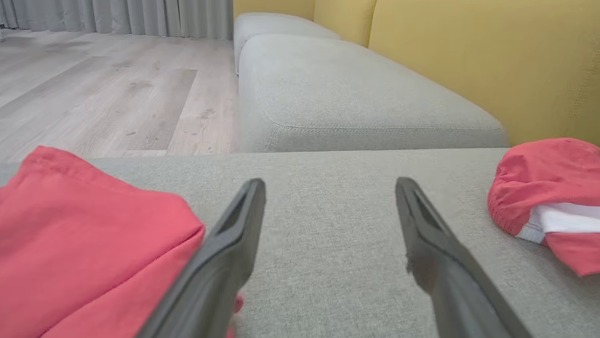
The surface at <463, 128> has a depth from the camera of 25.7 inches.
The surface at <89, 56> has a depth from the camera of 89.2 inches.
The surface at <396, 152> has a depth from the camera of 16.1 inches.
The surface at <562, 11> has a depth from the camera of 24.0 inches.
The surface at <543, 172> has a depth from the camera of 9.9 inches.
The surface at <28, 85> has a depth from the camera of 65.7 inches.
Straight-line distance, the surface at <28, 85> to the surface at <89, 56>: 27.2 inches.
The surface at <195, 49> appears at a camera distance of 107.9 inches.
